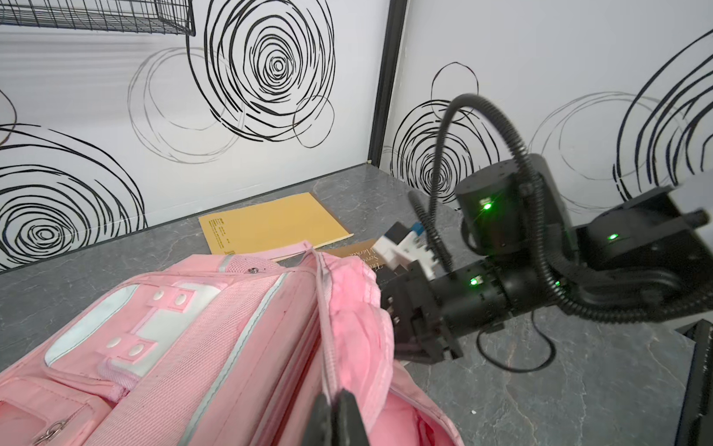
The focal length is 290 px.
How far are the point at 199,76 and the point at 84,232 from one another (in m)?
0.334

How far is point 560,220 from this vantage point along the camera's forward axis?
0.742ft

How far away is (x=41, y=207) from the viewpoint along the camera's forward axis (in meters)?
0.439

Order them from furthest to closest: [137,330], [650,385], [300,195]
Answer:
[300,195]
[650,385]
[137,330]

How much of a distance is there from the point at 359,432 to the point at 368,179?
727mm

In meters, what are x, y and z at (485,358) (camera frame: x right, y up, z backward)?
(0.171, -0.170, -0.396)

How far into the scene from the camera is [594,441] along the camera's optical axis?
0.331 m

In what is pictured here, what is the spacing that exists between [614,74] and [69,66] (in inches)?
32.66

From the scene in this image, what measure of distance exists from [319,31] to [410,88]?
10.44 inches

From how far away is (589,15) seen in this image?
51.0 cm

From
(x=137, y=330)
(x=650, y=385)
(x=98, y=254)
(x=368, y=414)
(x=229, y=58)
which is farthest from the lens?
(x=229, y=58)

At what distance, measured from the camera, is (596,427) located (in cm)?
34.4

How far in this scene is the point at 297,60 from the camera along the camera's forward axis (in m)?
0.635

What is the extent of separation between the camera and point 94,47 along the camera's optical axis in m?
0.415

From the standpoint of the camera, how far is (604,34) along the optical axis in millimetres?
503

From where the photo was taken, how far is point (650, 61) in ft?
1.562

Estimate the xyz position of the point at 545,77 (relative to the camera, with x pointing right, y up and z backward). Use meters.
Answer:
(0.340, 0.245, -0.571)

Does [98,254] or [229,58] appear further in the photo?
[229,58]

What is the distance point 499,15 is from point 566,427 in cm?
64.2

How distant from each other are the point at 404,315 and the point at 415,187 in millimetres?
619

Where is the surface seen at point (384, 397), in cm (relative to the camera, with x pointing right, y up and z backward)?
(1.0, -6.2, -10.8)

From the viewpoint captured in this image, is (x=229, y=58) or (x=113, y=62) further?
(x=229, y=58)

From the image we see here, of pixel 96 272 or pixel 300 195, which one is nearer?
pixel 96 272
